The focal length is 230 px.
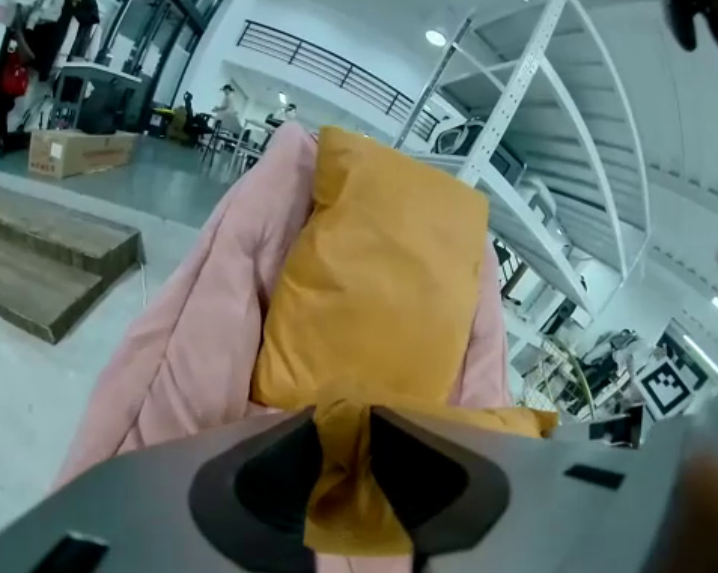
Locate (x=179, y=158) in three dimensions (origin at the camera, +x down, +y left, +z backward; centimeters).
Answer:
(-172.9, 231.4, -226.9)

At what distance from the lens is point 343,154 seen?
338mm

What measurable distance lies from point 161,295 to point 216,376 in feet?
0.354

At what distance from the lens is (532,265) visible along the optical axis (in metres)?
1.511

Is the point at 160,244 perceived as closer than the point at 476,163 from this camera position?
No

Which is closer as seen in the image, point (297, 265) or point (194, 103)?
point (297, 265)

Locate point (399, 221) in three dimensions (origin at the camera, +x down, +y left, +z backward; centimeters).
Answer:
(-9.8, -6.2, -33.9)

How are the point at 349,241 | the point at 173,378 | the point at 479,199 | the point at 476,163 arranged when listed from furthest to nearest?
the point at 476,163
the point at 479,199
the point at 349,241
the point at 173,378

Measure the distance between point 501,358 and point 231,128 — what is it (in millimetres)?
3673

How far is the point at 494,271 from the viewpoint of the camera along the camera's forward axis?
55.5 cm

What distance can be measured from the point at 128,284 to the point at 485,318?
4.733 feet

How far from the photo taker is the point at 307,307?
0.322 metres

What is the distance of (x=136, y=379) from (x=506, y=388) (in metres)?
0.582

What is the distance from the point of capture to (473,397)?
0.397 meters

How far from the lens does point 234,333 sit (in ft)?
0.828

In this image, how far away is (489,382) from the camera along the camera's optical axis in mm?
409

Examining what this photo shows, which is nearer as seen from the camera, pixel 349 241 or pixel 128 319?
pixel 349 241

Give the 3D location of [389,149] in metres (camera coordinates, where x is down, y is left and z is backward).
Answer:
(-0.238, -0.055, -0.364)

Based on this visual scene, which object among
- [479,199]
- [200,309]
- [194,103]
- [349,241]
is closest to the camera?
[200,309]

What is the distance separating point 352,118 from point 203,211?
5.703 metres

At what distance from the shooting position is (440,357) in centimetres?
36.8

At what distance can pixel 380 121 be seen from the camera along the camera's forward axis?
527.4cm

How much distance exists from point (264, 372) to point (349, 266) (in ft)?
0.676
